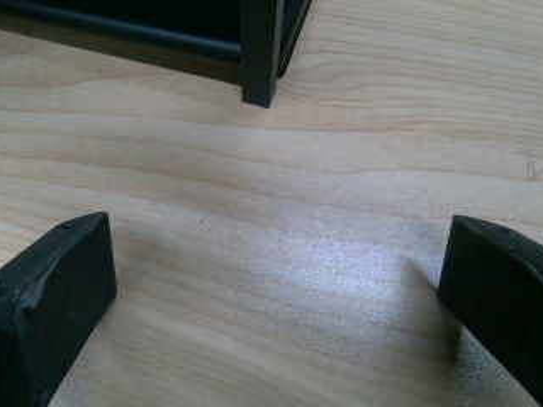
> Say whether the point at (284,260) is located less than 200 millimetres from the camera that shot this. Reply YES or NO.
YES
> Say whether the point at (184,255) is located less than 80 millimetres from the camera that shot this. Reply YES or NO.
NO
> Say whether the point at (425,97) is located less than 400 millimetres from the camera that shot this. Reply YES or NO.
YES
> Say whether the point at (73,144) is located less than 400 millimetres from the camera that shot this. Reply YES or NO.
YES
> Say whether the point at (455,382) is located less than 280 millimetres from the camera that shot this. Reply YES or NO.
YES
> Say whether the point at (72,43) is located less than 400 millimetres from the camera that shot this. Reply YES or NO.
YES
